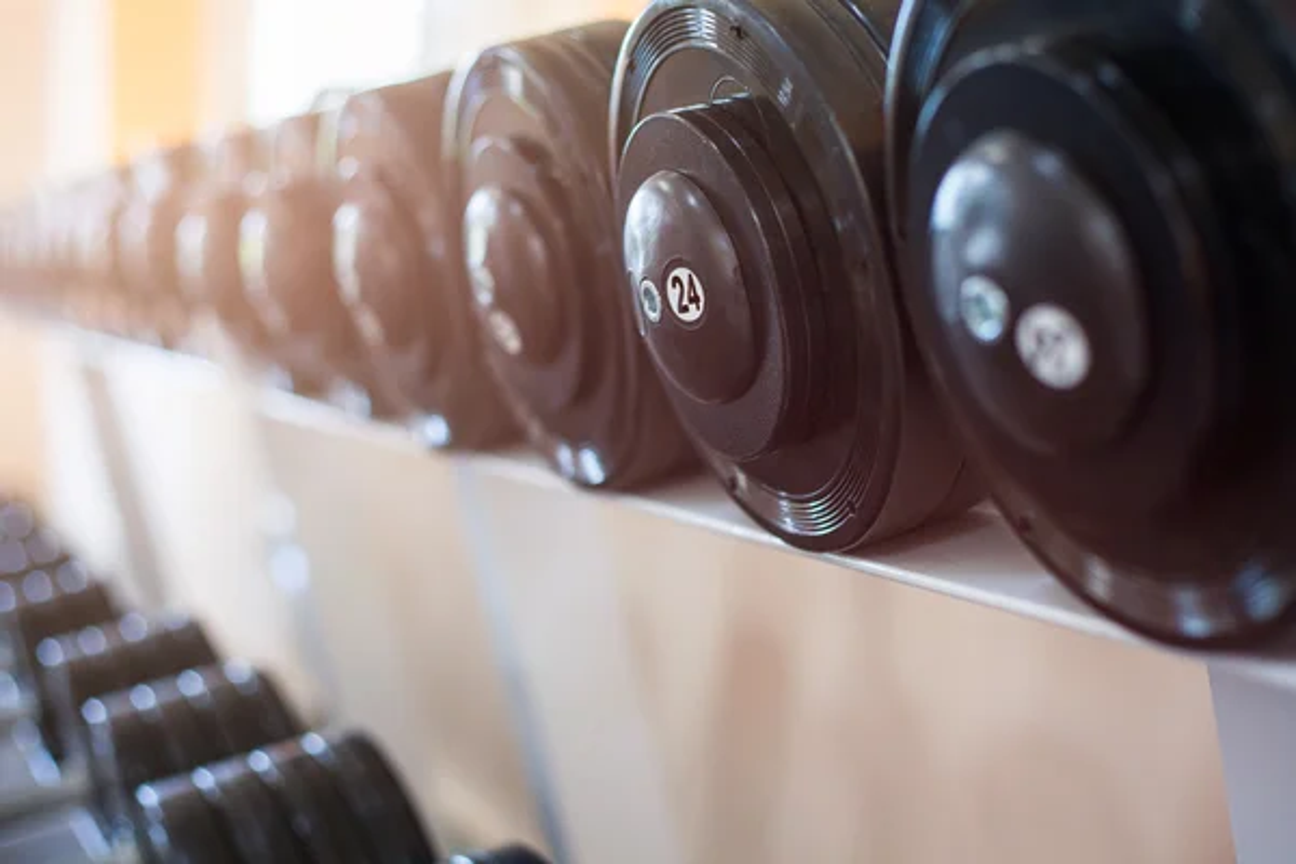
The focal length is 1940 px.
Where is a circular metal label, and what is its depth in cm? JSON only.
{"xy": [1055, 346], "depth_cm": 52.9}
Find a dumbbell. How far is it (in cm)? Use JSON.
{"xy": [551, 255], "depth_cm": 78.6}
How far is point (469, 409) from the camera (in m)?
0.94
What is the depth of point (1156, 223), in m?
0.50
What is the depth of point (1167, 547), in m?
0.55
